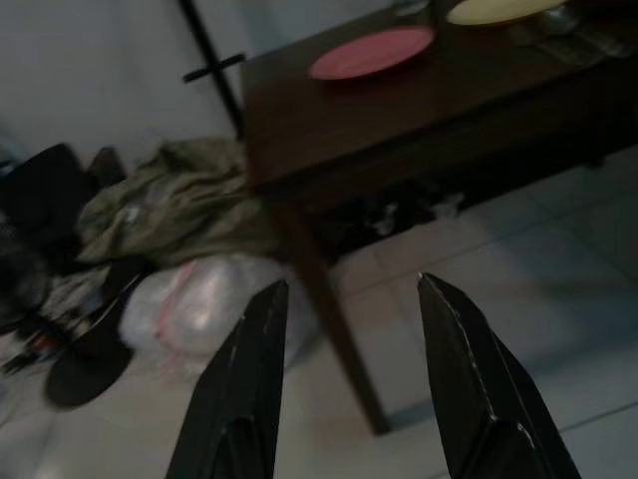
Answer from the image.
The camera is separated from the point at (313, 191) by 482 millimeters.
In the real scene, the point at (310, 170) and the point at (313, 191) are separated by 30 millimeters, point to point.
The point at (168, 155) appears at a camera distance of 1278 millimeters.
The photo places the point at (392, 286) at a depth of 1243 millimeters.
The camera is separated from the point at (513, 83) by 464 millimeters.
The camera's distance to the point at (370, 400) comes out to 815 millimeters.
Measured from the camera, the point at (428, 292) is 105 millimeters away.
